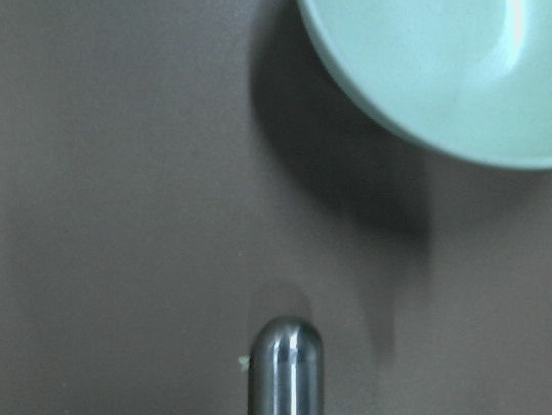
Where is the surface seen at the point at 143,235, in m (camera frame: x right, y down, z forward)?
(-0.049, 0.010, 0.175)

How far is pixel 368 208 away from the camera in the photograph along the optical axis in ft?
0.603

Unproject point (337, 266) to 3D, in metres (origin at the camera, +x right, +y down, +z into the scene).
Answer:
(0.024, 0.023, 0.183)

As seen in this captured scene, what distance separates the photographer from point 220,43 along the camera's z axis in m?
0.175

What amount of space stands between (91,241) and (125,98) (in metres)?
0.054

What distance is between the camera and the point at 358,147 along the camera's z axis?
183 mm

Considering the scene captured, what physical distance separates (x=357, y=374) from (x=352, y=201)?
0.067 m

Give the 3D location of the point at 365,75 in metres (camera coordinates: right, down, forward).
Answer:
(0.031, -0.046, 0.165)

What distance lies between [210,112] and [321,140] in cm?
4.3

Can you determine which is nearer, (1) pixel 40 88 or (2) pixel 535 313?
(1) pixel 40 88

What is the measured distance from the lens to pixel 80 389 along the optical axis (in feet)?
0.571

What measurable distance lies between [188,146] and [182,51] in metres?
0.035

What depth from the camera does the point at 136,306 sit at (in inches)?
6.91

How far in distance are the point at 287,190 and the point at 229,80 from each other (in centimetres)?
4.6

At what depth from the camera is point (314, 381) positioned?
0.550ft

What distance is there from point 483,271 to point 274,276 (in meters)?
0.084

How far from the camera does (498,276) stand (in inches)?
7.49

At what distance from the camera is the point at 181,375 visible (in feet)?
0.581

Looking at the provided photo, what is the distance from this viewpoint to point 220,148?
0.581ft

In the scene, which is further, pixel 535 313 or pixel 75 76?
pixel 535 313
